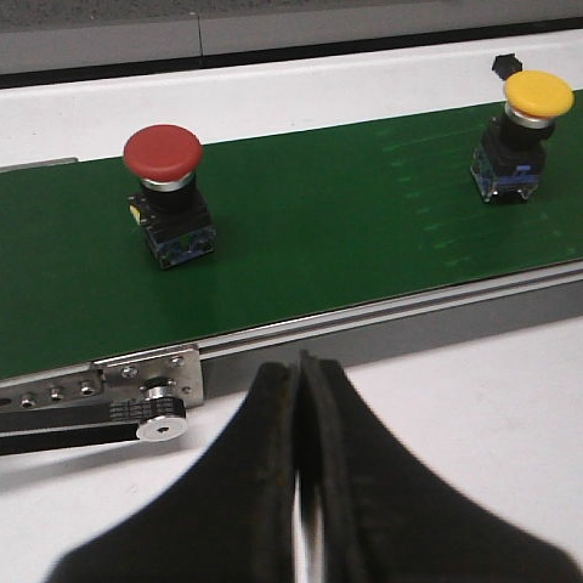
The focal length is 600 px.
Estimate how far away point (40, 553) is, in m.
0.315
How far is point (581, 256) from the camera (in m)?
0.366
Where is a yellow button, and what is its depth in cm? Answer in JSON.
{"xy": [536, 94], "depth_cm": 33.1}
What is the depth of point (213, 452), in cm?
7.9
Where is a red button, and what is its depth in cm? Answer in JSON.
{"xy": [162, 152], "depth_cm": 28.8}
